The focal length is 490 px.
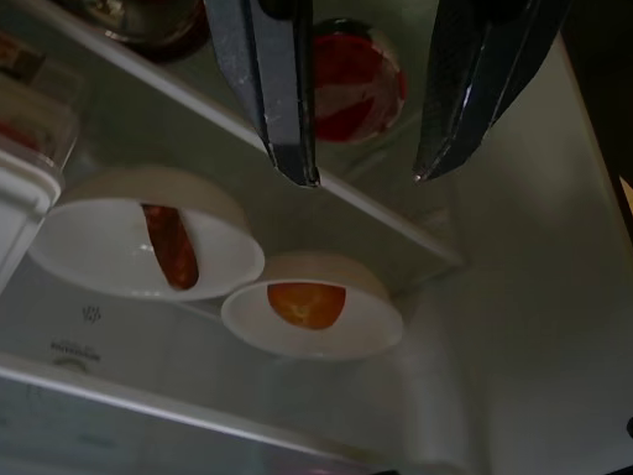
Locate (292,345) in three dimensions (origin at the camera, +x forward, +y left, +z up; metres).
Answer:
(0.505, 0.025, -0.111)

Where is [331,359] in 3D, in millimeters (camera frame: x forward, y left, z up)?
(510, -16, -127)

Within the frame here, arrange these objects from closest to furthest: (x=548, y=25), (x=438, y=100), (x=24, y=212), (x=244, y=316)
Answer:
(x=548, y=25) < (x=438, y=100) < (x=24, y=212) < (x=244, y=316)

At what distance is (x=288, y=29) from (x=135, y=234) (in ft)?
1.187

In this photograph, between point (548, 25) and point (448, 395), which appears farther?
point (448, 395)

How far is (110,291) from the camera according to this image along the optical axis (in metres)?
0.425

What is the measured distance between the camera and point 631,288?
0.349 metres

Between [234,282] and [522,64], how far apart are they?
1.204ft

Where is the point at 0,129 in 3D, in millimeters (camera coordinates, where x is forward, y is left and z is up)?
(229, 149, 51)

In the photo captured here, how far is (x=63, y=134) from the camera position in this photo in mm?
262

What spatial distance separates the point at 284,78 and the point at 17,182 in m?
0.207

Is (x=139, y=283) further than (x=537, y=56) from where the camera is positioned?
Yes

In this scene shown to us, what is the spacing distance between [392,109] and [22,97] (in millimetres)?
353

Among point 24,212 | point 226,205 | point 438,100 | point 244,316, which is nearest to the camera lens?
point 438,100

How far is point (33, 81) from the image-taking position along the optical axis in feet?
0.886

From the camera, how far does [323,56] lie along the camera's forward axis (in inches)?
19.10

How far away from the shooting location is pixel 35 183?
231mm

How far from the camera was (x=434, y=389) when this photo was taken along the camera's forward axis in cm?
43.9

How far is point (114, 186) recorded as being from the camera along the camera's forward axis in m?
0.312

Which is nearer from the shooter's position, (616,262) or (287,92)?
(287,92)

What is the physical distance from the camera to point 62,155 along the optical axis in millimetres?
252
